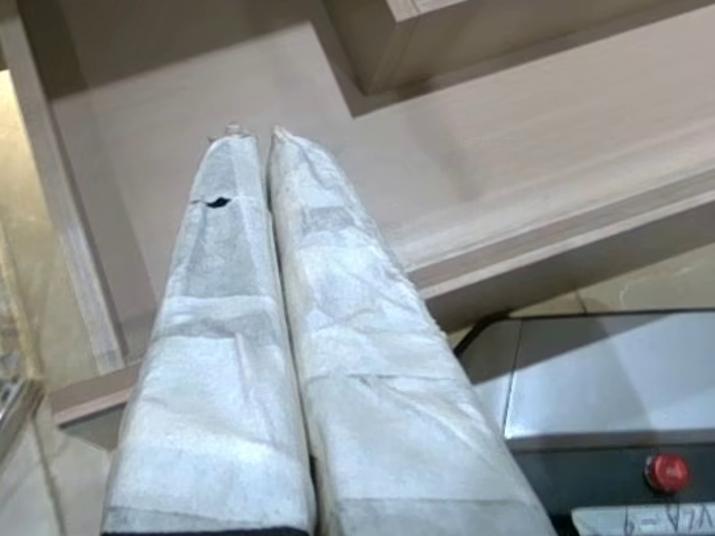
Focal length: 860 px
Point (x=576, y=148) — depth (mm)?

approximately 728 millimetres

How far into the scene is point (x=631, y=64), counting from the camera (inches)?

approximately 29.9 inches

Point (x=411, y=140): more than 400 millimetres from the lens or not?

yes

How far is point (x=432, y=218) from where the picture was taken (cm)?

approximately 68.8 centimetres

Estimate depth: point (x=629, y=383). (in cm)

approximately 69.9 centimetres

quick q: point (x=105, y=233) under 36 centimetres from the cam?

no

